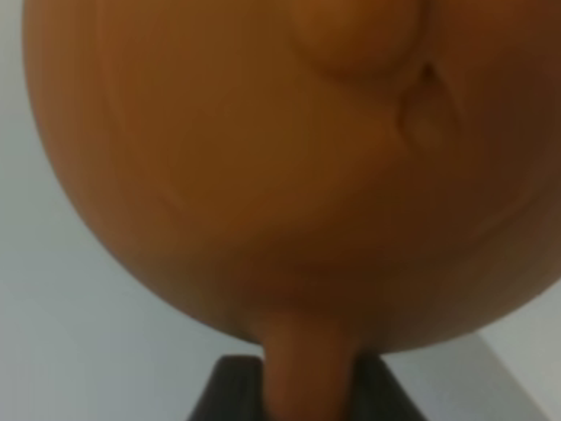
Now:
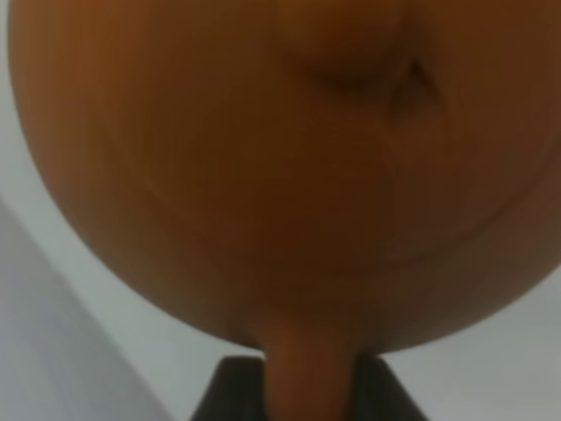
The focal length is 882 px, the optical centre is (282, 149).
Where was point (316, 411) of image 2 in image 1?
moved
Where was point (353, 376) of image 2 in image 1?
on the gripper
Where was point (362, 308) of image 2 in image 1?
moved
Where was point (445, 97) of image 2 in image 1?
moved
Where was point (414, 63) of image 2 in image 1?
moved
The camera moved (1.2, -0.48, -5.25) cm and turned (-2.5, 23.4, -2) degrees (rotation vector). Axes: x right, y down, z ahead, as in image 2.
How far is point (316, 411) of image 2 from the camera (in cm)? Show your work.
Match in image 1: it moved, so can't triangulate
Depth by eye ≈ 9.3 cm
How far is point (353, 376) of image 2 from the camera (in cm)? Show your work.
Match in image 1: it moves with the camera, so can't triangulate
Depth by eye ≈ 9.6 cm
